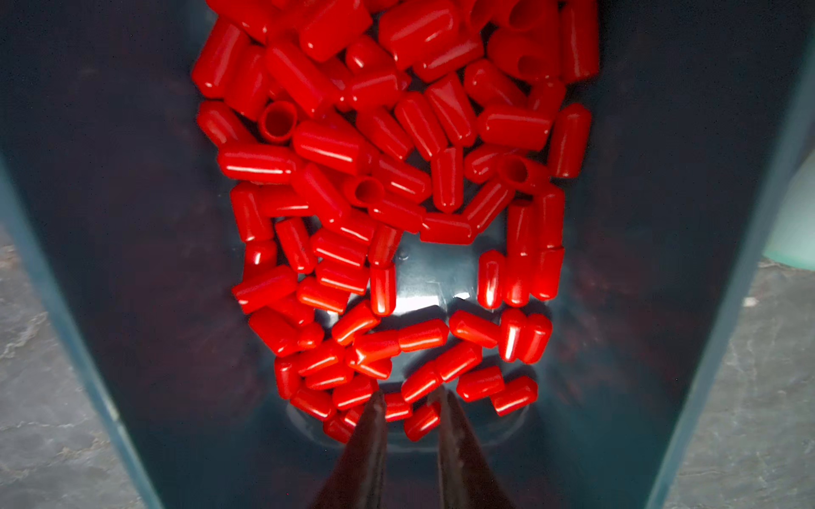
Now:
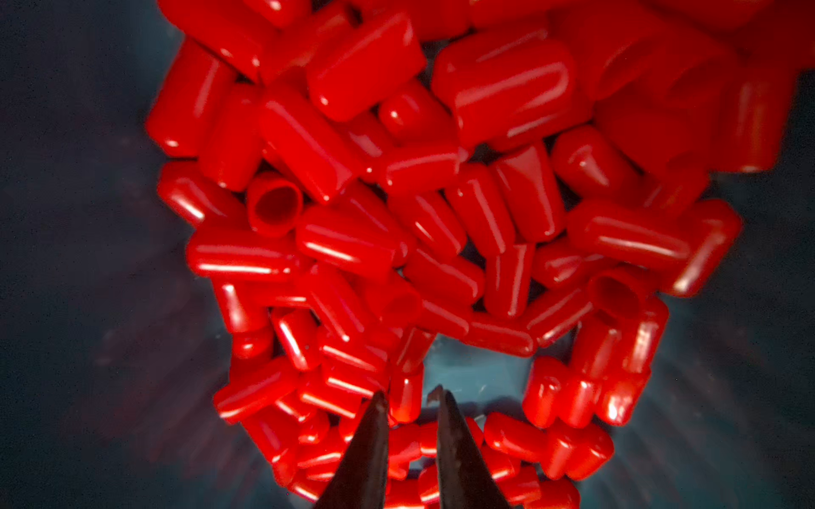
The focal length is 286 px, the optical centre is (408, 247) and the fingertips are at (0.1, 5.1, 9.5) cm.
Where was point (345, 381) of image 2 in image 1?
[335, 279]
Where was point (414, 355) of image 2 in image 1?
[386, 250]
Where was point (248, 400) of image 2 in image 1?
[259, 292]
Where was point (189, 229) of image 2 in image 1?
[217, 151]
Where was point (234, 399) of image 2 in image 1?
[248, 291]
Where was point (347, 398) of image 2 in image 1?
[337, 294]
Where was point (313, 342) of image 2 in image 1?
[308, 247]
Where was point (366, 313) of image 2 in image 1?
[346, 203]
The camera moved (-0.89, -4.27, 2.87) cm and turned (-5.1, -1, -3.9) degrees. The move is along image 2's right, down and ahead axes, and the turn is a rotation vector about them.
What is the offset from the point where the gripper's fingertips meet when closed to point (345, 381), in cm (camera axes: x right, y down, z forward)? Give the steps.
Match in image 1: (335, 279)
Lens distortion: small
Corrected for the turn = (335, 279) rotated by (5.1, 1, 3.9) degrees = (340, 249)
Shift in y = 249 − 381 = -132 px
Pixels from centre = 249 − 247 = 2 px
Depth = (focal length × move down − pixels from centre × move ahead) ÷ shift = (286 × (-4.27) − 2 × 2.87) ÷ (-132) = (-1221.22 − 5.74) ÷ (-132) = -1226.96 ÷ (-132) = 9.3 cm
Right of the camera ≈ -2.1 cm
Down from the camera ≈ 4.1 cm
From the fingertips = (right, down, depth) − fingertips = (-2.1, 4.1, 9.3) − (0.1, 5.1, 9.5) = (-2.2, -1.0, -0.2) cm
Would the fingertips close on that exact spot? maybe
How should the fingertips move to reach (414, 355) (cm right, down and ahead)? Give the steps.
Match in image 1: (386, 250)
Lens distortion: small
Corrected for the turn = (386, 250) rotated by (5.1, 1, 3.9) degrees = (392, 223)
Shift in y = 223 − 355 = -132 px
Pixels from centre = 223 − 247 = -24 px
Depth = (focal length × move down − pixels from centre × move ahead) ÷ shift = (286 × (-4.27) − (-24) × 2.87) ÷ (-132) = (-1221.22 − (-68.88)) ÷ (-132) = -1152.34 ÷ (-132) = 8.7 cm
Right of the camera ≈ 0.2 cm
Down from the camera ≈ 3.1 cm
From the fingertips = (right, down, depth) − fingertips = (0.2, 3.1, 8.7) − (0.1, 5.1, 9.5) = (0.1, -2.0, -0.8) cm
Would the fingertips close on that exact spot? no
